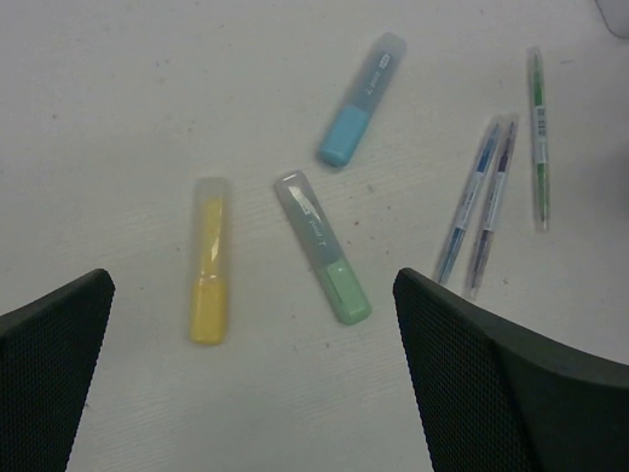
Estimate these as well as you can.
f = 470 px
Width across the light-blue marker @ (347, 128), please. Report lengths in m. About 0.023 m, judging by the image.
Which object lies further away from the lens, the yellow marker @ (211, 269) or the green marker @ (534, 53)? The green marker is the more distant one.
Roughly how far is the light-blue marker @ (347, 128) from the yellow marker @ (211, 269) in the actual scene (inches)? My estimate is 5.6 in.
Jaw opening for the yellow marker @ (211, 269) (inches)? 0.9 in or so.
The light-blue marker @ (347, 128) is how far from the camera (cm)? Its depth is about 34.9 cm.
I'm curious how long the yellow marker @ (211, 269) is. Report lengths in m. Probably 0.120 m.
